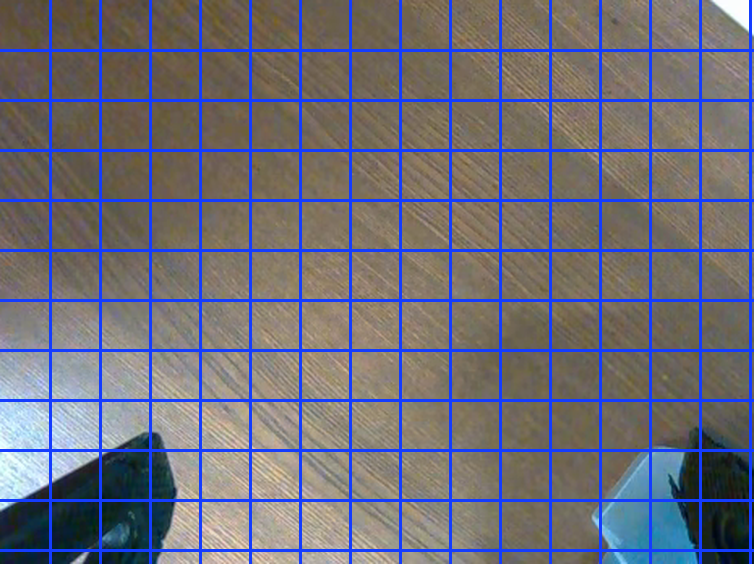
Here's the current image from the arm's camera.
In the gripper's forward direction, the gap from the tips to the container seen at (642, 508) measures 16.6 centimeters.
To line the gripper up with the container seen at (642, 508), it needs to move 13.7 centimeters right.
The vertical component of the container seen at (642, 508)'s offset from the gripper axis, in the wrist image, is 21.2 centimeters down.
